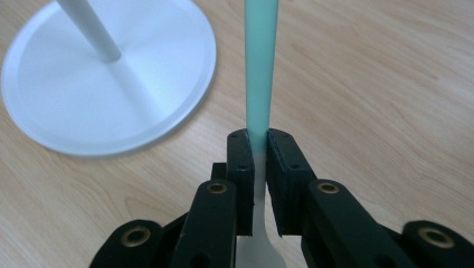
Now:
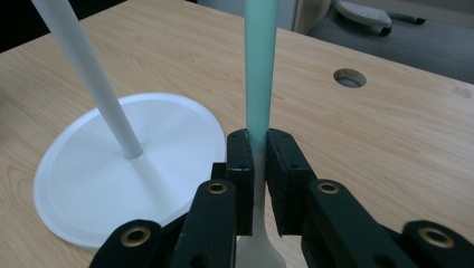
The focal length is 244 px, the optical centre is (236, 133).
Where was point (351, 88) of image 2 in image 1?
out of view
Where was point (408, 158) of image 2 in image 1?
[423, 85]
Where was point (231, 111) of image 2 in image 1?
[228, 11]
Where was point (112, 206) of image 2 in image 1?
[89, 113]
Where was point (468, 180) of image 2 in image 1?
out of view
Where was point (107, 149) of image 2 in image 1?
[80, 49]
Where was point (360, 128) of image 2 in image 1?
[377, 46]
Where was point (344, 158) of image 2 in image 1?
[351, 79]
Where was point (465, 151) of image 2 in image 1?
out of view
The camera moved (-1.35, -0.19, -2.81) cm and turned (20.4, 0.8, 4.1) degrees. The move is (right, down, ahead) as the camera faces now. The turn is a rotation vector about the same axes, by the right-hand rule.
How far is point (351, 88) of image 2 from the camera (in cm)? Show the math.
Same point in image 1: out of view, so can't triangulate
Estimated depth ≈ 36.5 cm
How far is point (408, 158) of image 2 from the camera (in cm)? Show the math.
Same point in image 1: (423, 85)
Lens distortion: small
Without the rotation = (423, 85) rotated by (-20.4, -0.8, -4.1) degrees = (414, 160)
Disparity in x = 414 − 408 = 6 px, too small to triangulate
Estimated depth ≈ 28.1 cm
